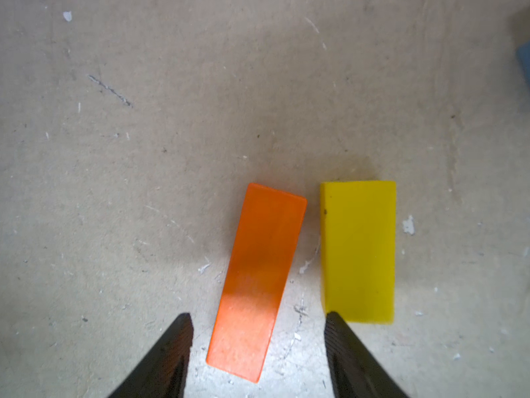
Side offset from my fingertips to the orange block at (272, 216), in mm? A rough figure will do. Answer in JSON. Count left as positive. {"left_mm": -7}
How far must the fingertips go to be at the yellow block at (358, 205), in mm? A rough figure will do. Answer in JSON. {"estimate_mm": 65}
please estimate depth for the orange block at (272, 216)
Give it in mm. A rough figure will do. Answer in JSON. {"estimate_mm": 105}
